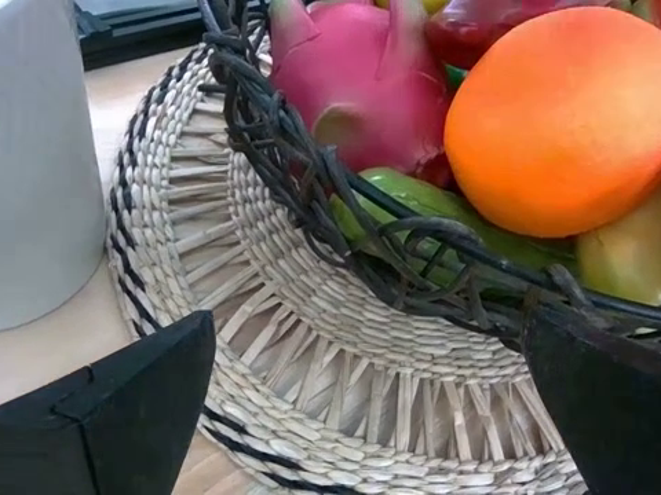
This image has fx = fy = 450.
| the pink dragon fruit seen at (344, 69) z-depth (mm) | 177 |
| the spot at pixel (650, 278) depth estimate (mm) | 158 |
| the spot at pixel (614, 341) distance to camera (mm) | 84 |
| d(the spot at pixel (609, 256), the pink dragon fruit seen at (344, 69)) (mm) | 122 |
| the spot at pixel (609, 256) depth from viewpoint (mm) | 162 |
